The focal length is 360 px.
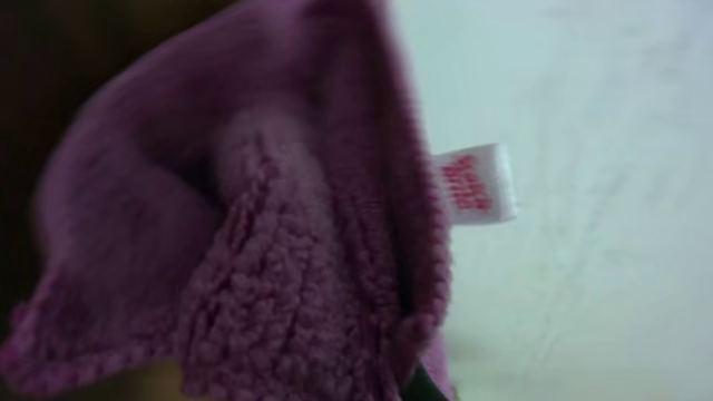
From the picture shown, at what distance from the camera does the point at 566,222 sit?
29.5 cm

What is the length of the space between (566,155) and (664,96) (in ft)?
0.20

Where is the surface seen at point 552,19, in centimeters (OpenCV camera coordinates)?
(10.1, -9.5, 18.8)

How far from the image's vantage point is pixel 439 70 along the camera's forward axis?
0.736ft

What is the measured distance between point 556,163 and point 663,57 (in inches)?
3.22

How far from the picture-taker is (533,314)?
0.41 metres

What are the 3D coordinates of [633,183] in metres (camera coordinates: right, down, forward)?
(0.197, -0.013, 0.257)

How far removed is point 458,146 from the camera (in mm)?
264

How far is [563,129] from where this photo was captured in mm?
233

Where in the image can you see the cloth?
(255, 223)

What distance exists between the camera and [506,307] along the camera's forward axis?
419mm

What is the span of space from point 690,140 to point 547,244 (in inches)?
4.96

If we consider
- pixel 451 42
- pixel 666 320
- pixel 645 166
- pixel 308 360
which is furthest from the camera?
pixel 666 320

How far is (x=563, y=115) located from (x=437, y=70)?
8.4 cm

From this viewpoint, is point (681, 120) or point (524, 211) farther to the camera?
point (524, 211)

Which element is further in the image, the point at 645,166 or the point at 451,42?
the point at 645,166

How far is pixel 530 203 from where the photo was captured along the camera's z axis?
289 mm

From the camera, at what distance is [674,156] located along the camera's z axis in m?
0.24
